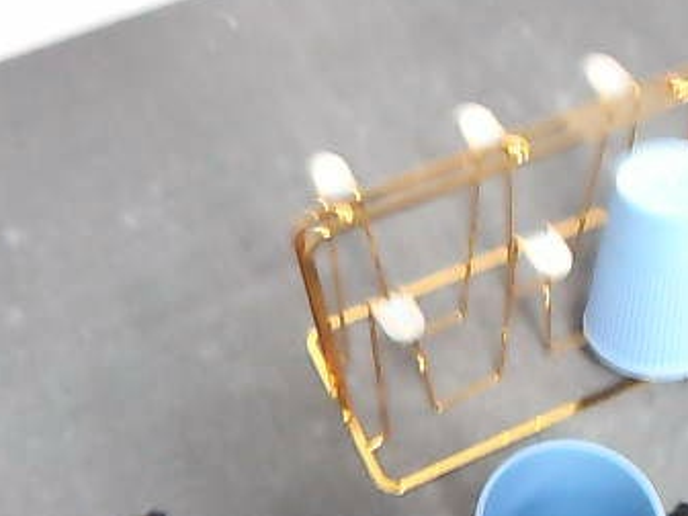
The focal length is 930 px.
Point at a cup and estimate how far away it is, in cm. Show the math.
Position in the image: (660, 287)
Endpoints: (655, 380), (663, 140)
Size in the image = sqrt((663 - 655)^2 + (380 - 140)^2) = 240 px
Real size ≈ 13.3 cm
Depth = focal length * real size / size in the image = 930 * 13.3 / 240 = 51.5 cm
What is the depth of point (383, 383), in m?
0.586
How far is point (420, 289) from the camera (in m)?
0.623
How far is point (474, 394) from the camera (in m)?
0.578
